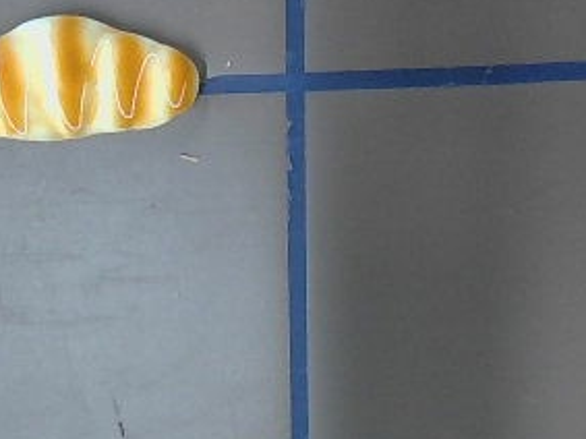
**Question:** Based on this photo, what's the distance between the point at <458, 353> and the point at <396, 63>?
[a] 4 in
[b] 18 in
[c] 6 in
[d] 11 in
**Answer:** [c] 6 in

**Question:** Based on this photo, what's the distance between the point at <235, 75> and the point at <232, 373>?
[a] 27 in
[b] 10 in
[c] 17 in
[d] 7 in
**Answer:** [d] 7 in

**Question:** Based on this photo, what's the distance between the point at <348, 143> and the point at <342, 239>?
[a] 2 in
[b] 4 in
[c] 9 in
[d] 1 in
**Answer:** [a] 2 in

